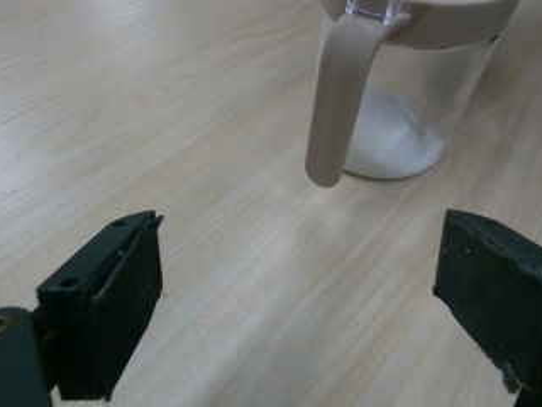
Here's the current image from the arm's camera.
1. Which has more distance from the camera: the spot at pixel (524, 41) or the spot at pixel (195, 126)?
spot at pixel (524, 41)
2. From where this photo was taken, how far away is the spot at pixel (94, 343)? Answer in metres. Round it.
0.06
3. Checking: how far is the spot at pixel (398, 104) from the spot at pixel (375, 26)? Answer in metres. Round it.
0.05
4. Say how far the spot at pixel (195, 126) is from the spot at pixel (94, 343). Answer in metres. Round it.
0.18
